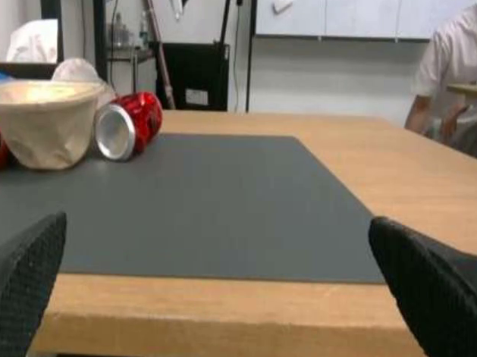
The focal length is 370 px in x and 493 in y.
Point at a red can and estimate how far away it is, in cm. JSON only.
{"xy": [129, 122], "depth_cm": 44.8}
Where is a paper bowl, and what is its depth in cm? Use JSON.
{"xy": [43, 117], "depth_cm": 37.1}
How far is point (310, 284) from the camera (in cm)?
23.0
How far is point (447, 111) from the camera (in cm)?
168.3
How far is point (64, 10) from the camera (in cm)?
104.9
